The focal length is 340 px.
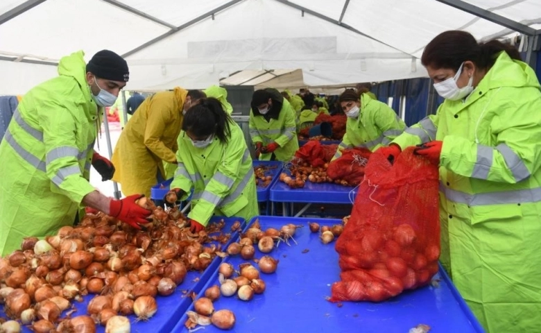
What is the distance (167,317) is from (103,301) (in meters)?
0.28

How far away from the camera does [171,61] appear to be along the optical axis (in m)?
5.23

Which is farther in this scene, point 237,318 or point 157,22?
point 157,22

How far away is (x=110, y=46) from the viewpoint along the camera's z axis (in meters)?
5.12

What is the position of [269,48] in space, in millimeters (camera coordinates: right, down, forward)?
(-15, -1690, 4902)

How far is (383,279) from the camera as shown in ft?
4.85

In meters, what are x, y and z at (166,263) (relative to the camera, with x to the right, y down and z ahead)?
(-0.52, 0.49, 1.73)

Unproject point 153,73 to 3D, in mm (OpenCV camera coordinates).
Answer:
(-1812, -1447, 5320)

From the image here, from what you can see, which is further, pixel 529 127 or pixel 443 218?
pixel 443 218

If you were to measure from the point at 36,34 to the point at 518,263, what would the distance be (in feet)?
16.3

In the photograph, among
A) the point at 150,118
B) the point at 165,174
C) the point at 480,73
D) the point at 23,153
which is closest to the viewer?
the point at 480,73

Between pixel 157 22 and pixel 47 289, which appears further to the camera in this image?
pixel 157 22

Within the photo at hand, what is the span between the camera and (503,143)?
1525mm

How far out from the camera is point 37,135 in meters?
2.01

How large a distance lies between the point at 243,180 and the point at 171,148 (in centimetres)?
181

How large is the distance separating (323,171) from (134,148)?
230cm

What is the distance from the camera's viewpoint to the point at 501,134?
155cm

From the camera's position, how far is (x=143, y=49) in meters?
5.50

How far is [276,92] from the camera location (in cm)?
487

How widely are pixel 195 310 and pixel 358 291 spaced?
714 mm

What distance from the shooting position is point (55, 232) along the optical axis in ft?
7.16

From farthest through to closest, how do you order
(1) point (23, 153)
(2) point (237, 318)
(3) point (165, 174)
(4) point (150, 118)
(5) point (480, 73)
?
(3) point (165, 174) → (4) point (150, 118) → (1) point (23, 153) → (5) point (480, 73) → (2) point (237, 318)

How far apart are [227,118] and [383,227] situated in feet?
4.84
